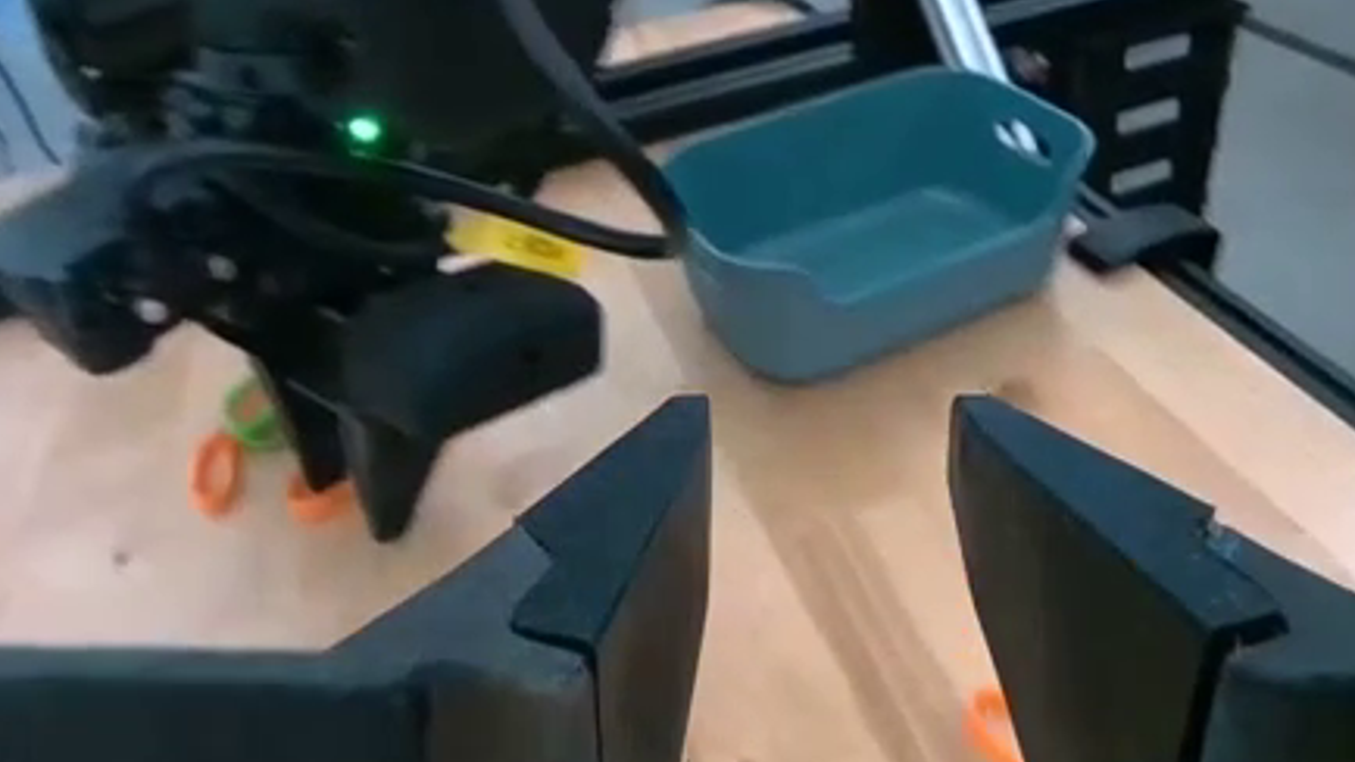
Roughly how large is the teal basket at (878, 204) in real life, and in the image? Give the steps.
True size ≈ 15.8 cm
Opposite edges: (690, 285), (1089, 141)
Apparent size = √((1089 − 690)² + (285 − 141)²) = 424 px
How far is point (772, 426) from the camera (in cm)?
35.1
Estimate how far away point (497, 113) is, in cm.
21.9
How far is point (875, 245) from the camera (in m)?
0.429
